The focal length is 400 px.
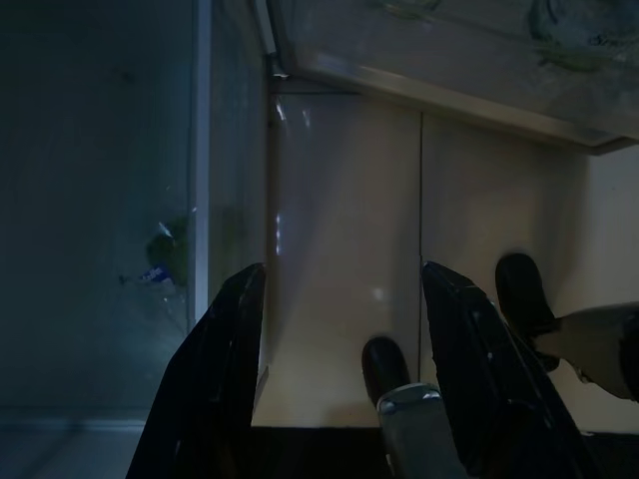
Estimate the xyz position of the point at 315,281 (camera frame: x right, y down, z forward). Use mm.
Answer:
(-8, 68, 654)

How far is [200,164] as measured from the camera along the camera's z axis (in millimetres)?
329

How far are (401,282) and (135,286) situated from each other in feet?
1.311

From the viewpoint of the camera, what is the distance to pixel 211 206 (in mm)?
341

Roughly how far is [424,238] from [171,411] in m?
0.622

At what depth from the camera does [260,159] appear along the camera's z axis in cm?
60.6

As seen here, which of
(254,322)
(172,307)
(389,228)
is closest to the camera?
(254,322)

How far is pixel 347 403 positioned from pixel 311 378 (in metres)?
0.077

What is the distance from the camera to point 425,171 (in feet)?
2.138

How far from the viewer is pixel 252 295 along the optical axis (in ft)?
0.319

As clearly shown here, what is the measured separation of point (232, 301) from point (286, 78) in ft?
1.948

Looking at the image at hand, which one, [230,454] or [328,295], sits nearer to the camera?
[230,454]

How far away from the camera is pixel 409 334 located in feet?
2.150

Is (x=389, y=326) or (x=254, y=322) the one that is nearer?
(x=254, y=322)

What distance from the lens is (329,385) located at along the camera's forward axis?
25.95 inches

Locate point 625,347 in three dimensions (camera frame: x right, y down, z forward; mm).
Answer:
(274, 96, 353)

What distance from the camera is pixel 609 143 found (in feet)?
1.804

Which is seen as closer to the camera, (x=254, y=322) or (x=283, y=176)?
(x=254, y=322)

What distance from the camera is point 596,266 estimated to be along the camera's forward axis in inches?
25.55

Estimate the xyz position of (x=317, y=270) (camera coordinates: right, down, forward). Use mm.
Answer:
(-4, 50, 654)

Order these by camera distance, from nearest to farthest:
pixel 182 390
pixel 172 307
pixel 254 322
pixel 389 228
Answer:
pixel 182 390 → pixel 254 322 → pixel 172 307 → pixel 389 228

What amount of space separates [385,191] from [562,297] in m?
0.343
